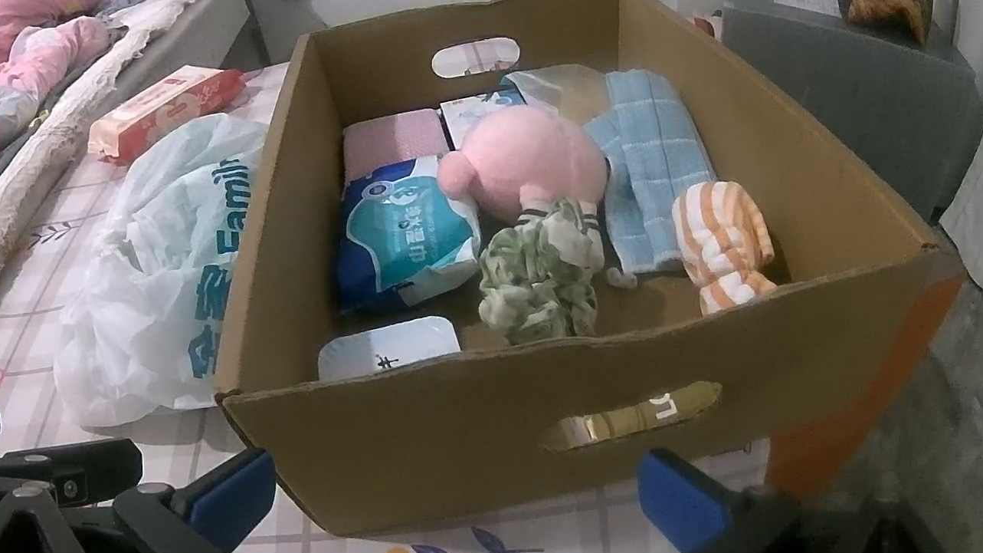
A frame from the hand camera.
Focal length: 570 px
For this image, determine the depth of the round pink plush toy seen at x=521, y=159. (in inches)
About 13 inches from the camera.

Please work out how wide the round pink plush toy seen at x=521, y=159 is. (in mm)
95 millimeters wide.

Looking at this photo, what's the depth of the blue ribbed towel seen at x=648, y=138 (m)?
Somewhere near 0.35 meters.

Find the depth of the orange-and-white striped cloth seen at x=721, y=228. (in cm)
I'd estimate 28 centimeters.

